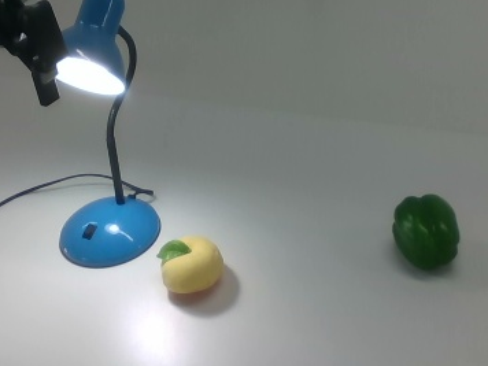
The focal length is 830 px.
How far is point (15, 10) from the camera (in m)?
0.776
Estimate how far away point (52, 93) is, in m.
0.812
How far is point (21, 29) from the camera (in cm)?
80.1
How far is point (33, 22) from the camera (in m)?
0.760
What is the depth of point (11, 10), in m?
0.775
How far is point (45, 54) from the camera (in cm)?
77.3
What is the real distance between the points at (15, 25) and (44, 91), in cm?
7.0
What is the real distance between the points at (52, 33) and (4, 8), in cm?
4.9
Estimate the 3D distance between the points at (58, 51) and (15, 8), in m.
0.055
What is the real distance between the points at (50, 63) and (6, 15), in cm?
6.1
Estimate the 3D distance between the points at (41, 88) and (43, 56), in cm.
4.3
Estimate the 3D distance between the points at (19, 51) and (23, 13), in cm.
4.3
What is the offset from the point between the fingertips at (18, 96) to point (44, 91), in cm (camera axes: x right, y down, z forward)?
3.5, -0.3, -3.9
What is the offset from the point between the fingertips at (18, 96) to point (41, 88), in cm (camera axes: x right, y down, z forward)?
3.3, -0.6, -4.2
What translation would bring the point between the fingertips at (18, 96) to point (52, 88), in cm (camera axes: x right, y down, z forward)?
4.3, -0.6, -3.9
